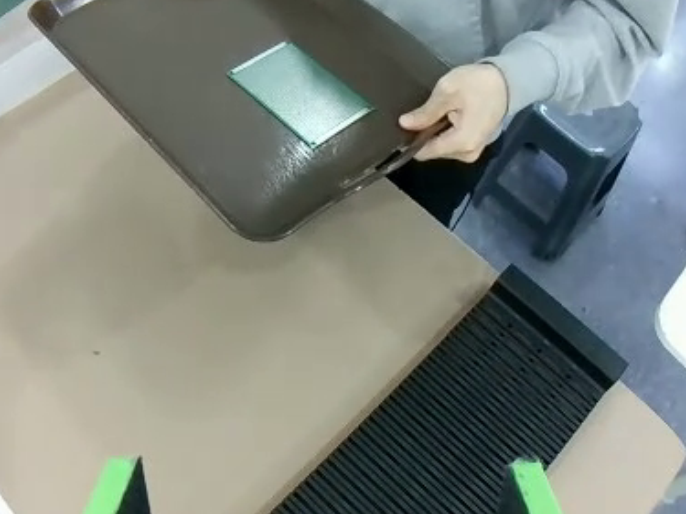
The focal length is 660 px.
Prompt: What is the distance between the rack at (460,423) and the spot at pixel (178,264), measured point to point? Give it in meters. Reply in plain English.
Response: Straight-line distance, the rack at (460,423) to the spot at pixel (178,264): 0.370m.

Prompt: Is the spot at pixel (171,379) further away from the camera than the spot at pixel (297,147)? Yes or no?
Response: Yes

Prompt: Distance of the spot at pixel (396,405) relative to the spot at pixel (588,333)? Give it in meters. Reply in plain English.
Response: The straight-line distance between the spot at pixel (588,333) and the spot at pixel (396,405) is 0.237m.

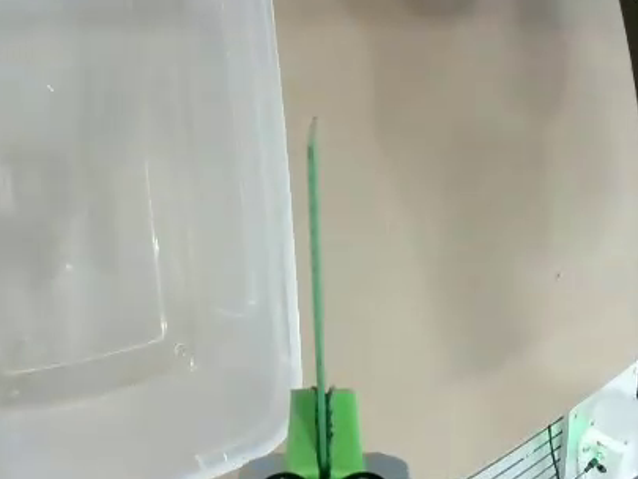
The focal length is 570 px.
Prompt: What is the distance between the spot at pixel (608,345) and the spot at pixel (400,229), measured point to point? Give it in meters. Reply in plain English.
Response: Straight-line distance, the spot at pixel (608,345) to the spot at pixel (400,229): 0.409m.

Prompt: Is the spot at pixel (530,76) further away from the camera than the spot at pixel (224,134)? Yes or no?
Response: Yes

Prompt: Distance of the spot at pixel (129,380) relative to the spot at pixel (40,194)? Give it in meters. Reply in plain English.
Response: The straight-line distance between the spot at pixel (40,194) and the spot at pixel (129,380) is 0.133m.

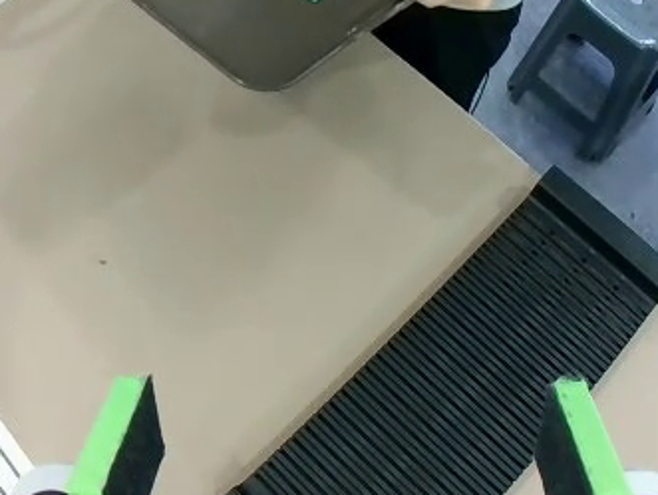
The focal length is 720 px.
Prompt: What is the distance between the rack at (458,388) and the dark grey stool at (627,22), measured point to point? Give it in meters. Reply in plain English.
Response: Straight-line distance, the rack at (458,388) to the dark grey stool at (627,22): 1.153m.

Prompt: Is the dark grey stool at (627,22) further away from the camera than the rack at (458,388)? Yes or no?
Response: Yes

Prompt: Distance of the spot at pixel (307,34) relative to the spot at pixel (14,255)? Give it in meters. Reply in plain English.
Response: The straight-line distance between the spot at pixel (14,255) and the spot at pixel (307,34) is 0.399m.

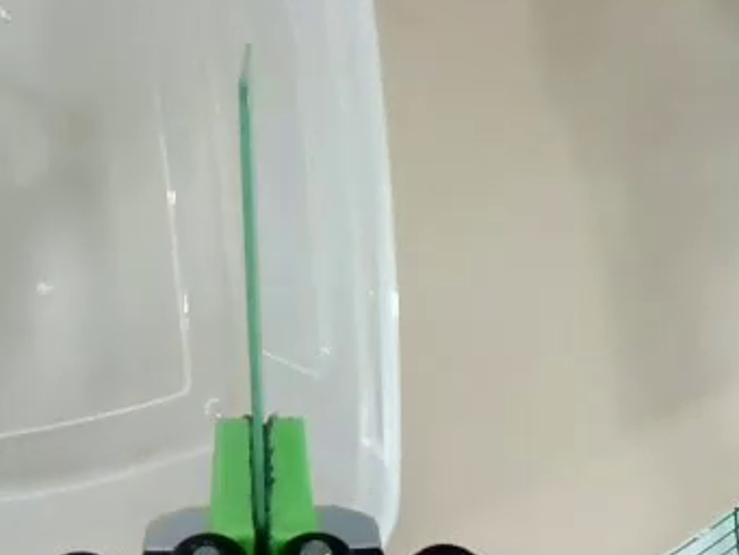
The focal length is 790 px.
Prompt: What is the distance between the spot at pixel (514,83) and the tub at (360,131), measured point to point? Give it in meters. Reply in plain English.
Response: Straight-line distance, the spot at pixel (514,83) to the tub at (360,131): 0.172m.

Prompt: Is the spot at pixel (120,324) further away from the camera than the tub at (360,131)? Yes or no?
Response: Yes

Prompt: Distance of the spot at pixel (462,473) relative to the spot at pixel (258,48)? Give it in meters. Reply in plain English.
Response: The straight-line distance between the spot at pixel (258,48) and the spot at pixel (462,473) is 0.251m.

